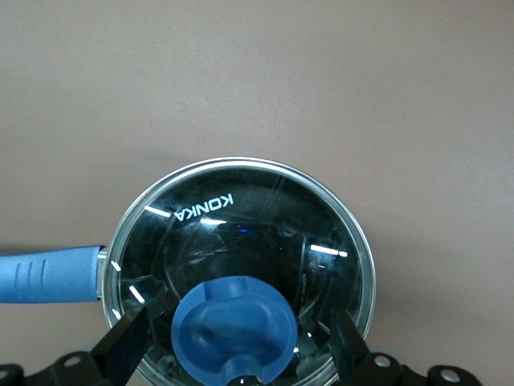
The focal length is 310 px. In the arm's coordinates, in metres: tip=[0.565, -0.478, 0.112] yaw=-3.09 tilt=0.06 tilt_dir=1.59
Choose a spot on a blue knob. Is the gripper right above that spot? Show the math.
Blue knob: at (235, 323)
Going straight down, the gripper lands at: (239, 314)
Offset right in the image ≈ -0.001 m
Offset up in the image ≈ 0.008 m (measured in the arm's xy plane; from this camera angle, the point appears below the landing spot)
Image right, in the arm's axes = (cos(yaw), sin(yaw)) = (cos(-3.09), sin(-3.09)) = (-0.999, -0.052)
Image up, in the arm's axes = (-sin(yaw), cos(yaw)) = (0.052, -0.999)
Move = offset right × image right + offset up × image up = -0.001 × (-0.999, -0.052) + 0.008 × (0.052, -0.999) = (0.001, -0.008) m
New position = tip + move = (0.565, -0.478) + (0.001, -0.008) = (0.566, -0.486) m
Length of the move = √(0.001² + (-0.008)²) = 0.008 m
Lined up (within 0.02 m)? 0.008 < 0.02, so yes
